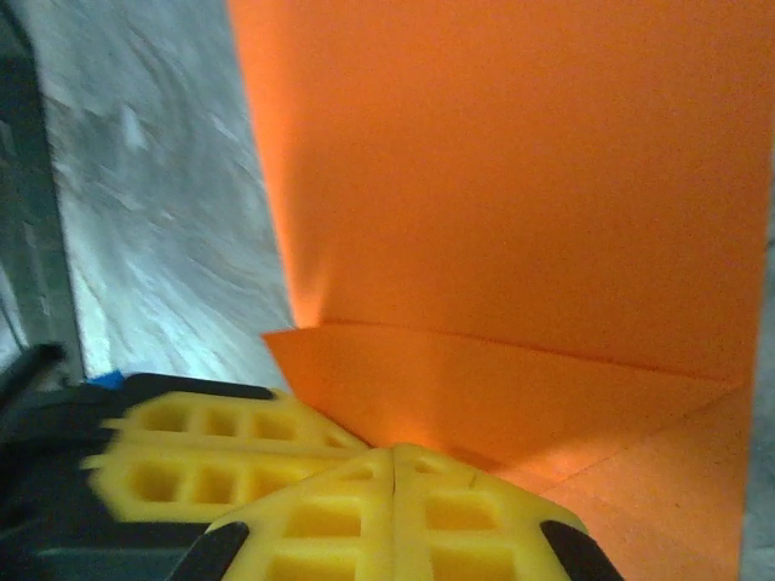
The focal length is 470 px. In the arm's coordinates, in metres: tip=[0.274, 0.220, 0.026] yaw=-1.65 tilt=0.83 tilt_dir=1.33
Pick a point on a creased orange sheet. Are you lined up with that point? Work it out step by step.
Creased orange sheet: at (517, 188)
Where the gripper would land, going straight down: (437, 442)
Error right in the image ≈ 0.017 m
Error up in the image ≈ 0.055 m
Image right, in the arm's axes = (cos(yaw), sin(yaw)) = (cos(-1.65), sin(-1.65)) = (-0.079, -0.997)
Image up, in the arm's axes = (-sin(yaw), cos(yaw)) = (0.997, -0.079)
Move = error right × image right + error up × image up = 0.017 × (-0.079, -0.997) + 0.055 × (0.997, -0.079) = (0.053, -0.021) m
Target = tip + move = (0.274, 0.220) + (0.053, -0.021) = (0.327, 0.199) m
Distance to move = √(0.053² + (-0.021)²) = 0.057 m
Lined up (within 0.02 m)? 0.057 ≥ 0.02, so no
